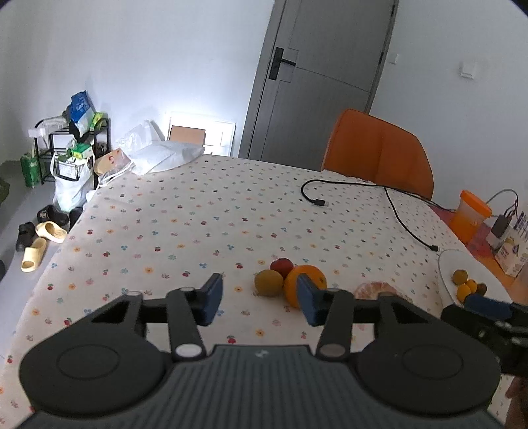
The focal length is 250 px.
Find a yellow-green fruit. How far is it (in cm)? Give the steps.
Position in the image: (269, 282)
Opposite edges: (253, 283), (283, 283)
Size in pixels = 283 - 253 = 30 px
Real size ≈ 2.8 cm
Distance from the camera = focal length · real size / size in pixels = 250 · 2.8 / 30 = 23.3 cm
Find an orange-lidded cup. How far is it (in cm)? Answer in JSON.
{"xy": [470, 214], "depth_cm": 42.9}
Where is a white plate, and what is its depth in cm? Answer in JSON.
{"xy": [448, 261], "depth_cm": 30.3}
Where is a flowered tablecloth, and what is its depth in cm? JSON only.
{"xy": [198, 231], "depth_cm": 28.8}
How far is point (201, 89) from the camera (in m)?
1.455
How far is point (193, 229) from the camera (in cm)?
28.7
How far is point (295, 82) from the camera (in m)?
1.487
